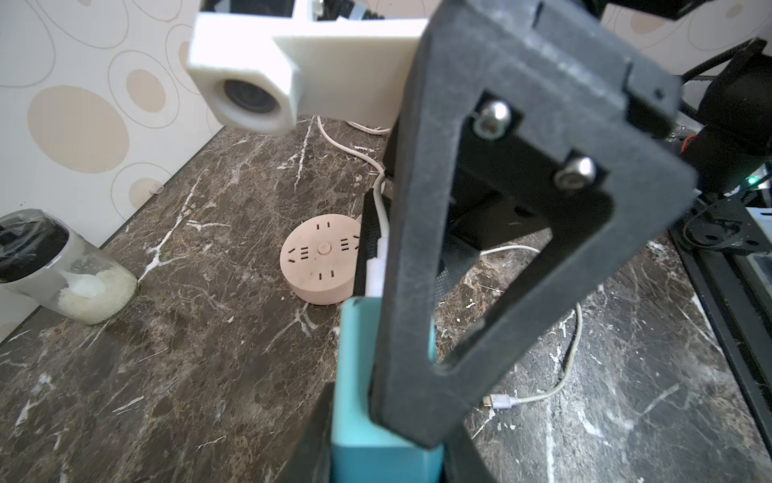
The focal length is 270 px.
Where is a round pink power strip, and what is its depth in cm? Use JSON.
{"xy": [320, 248], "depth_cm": 30.1}
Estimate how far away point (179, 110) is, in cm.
49.2
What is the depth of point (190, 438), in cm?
23.2
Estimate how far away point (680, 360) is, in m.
0.238
